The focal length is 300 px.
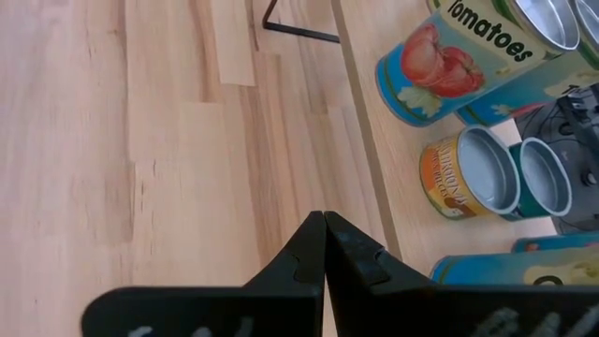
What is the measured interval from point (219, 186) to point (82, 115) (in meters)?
0.14

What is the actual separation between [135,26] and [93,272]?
0.807ft

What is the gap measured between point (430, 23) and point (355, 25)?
0.07 meters

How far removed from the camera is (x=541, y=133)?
7.602 feet

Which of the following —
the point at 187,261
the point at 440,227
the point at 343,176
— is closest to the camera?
the point at 440,227

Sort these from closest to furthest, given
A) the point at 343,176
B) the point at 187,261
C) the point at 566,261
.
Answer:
the point at 566,261
the point at 187,261
the point at 343,176

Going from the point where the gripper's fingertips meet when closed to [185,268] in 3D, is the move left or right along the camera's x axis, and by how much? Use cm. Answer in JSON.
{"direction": "left", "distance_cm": 11.1}

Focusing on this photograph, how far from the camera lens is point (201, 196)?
296mm

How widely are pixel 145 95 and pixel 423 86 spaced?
0.840ft

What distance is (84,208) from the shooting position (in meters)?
0.25

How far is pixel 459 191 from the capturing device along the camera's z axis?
201mm

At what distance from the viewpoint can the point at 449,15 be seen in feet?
0.59

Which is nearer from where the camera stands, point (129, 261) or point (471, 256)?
point (471, 256)

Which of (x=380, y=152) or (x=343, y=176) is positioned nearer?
(x=380, y=152)

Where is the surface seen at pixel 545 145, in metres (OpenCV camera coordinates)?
(0.205, -0.021, 0.251)

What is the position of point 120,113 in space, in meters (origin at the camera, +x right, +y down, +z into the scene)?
(-0.168, -0.054, 0.286)

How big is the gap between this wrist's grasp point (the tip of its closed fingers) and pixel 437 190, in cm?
13.7

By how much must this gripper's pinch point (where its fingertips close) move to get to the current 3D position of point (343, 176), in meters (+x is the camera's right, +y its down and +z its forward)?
(0.046, -0.012, 0.271)

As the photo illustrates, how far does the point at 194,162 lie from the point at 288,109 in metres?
0.13

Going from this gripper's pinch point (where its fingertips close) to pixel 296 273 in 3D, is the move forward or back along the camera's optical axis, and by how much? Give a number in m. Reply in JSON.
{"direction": "back", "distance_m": 0.045}

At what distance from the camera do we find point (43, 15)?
11.16 inches

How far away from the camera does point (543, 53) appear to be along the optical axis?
0.16 m

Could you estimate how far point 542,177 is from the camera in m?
0.25

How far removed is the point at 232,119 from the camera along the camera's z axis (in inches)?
13.23

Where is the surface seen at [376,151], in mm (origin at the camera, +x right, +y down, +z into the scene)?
(56, -14, 216)

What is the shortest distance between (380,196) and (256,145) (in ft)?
0.56

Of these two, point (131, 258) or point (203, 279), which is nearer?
point (131, 258)
